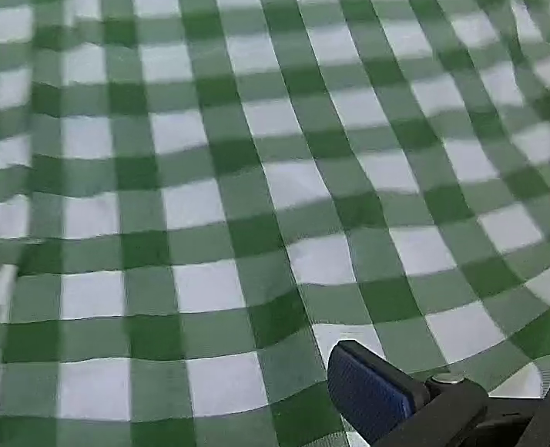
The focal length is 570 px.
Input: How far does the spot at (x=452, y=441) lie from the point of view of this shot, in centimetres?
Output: 7.8 cm
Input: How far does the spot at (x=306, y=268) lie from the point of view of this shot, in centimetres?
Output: 29.3 cm
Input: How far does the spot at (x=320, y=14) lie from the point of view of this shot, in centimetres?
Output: 41.3 cm
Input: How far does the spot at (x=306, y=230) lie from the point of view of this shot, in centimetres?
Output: 31.2 cm
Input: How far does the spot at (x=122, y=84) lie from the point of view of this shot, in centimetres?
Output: 36.4 cm
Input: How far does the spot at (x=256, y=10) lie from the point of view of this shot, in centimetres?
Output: 40.6 cm
